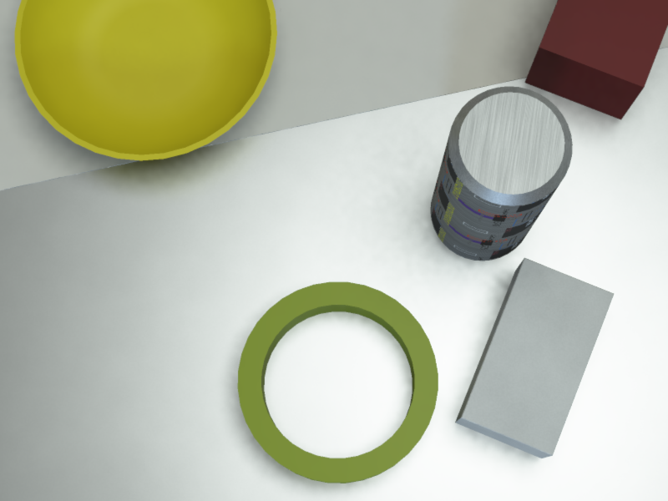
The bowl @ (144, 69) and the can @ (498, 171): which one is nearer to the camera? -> The can
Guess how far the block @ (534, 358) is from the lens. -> 63.6 cm
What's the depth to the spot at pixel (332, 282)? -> 65.7 cm
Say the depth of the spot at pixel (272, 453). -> 64.1 cm
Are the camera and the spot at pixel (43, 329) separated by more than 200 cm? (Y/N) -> N
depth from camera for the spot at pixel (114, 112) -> 69.4 cm
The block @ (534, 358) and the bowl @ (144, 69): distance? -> 25.7 cm
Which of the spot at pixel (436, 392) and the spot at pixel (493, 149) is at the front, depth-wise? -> The spot at pixel (493, 149)
